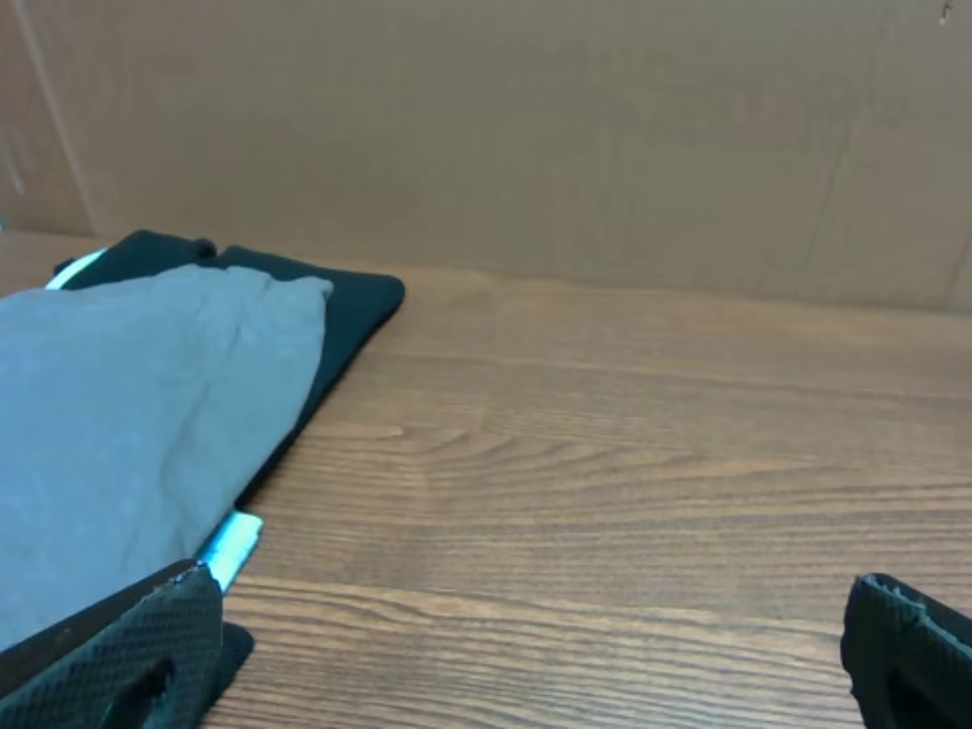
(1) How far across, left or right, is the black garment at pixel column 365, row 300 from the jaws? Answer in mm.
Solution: Left 132 millimeters.
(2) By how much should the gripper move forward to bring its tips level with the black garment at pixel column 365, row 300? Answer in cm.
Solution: 40.4 centimeters.
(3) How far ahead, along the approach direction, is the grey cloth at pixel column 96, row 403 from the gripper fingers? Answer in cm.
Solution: 20.0 centimeters.
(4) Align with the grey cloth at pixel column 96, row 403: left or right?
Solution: Left.
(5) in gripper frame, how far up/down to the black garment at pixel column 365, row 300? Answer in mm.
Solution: Down 104 millimeters.
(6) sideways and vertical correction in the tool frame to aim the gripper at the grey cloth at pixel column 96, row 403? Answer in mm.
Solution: Left 210 millimeters, then down 81 millimeters.
